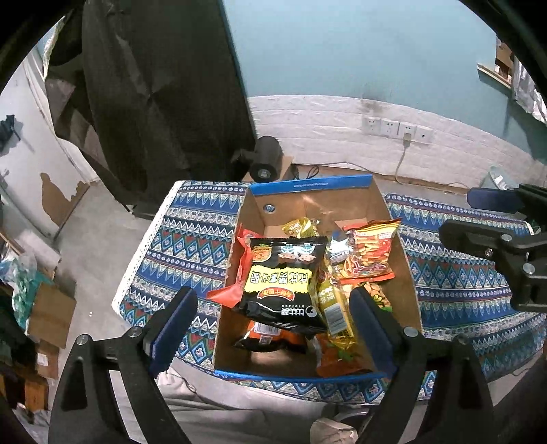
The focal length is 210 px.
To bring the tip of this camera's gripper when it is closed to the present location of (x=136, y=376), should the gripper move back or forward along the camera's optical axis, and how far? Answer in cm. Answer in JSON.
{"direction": "back", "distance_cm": 8.6}

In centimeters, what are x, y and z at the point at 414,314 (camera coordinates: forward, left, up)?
(18.5, -16.2, -9.5)

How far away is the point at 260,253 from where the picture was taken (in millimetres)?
222

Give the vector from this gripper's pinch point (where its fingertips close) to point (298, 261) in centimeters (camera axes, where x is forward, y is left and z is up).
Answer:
(7.8, -2.6, 0.4)

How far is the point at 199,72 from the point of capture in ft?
1.592

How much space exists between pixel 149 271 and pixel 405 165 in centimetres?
111.6

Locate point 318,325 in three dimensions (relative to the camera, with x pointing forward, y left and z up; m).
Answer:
(0.165, -0.039, -0.082)

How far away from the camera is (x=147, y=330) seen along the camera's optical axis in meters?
0.069

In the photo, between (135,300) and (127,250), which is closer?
(135,300)

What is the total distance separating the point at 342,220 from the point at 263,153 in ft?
1.902

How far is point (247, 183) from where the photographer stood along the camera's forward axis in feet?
1.651

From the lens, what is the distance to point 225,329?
0.223m

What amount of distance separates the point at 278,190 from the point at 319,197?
0.248 feet

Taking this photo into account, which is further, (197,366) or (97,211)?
(97,211)

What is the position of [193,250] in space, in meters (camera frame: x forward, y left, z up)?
(0.442, 0.175, -0.045)

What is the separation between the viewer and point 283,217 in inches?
16.70

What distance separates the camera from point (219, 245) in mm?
440

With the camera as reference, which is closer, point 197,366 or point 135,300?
point 197,366

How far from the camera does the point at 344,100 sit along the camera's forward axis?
2.317ft

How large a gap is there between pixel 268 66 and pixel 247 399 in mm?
1227

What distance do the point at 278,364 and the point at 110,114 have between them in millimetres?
704

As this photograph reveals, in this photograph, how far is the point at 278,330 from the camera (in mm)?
242

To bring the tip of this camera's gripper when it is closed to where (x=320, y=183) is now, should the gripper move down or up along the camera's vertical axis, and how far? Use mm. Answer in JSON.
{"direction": "up", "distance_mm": 116}

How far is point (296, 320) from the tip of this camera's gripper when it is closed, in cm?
6.1

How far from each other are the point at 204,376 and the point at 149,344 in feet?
2.364

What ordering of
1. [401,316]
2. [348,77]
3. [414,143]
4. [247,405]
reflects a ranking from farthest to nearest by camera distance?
[414,143] → [348,77] → [247,405] → [401,316]

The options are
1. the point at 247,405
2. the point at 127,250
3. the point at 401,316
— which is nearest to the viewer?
the point at 401,316
